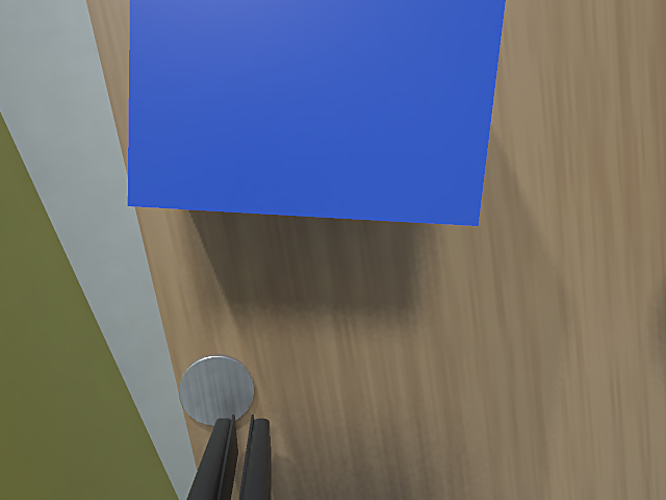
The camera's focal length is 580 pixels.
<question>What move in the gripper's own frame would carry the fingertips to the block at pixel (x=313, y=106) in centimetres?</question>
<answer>1.8 cm right, 8.5 cm up, 1.6 cm back</answer>
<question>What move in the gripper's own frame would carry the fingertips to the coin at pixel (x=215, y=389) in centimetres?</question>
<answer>0.7 cm left, 0.8 cm up, 0.7 cm forward</answer>
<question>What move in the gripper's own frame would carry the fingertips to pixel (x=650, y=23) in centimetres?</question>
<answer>9.8 cm right, 8.5 cm up, 5.1 cm forward</answer>
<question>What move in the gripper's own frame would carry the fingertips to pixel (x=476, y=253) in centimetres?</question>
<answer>5.7 cm right, 3.4 cm up, 2.7 cm forward</answer>
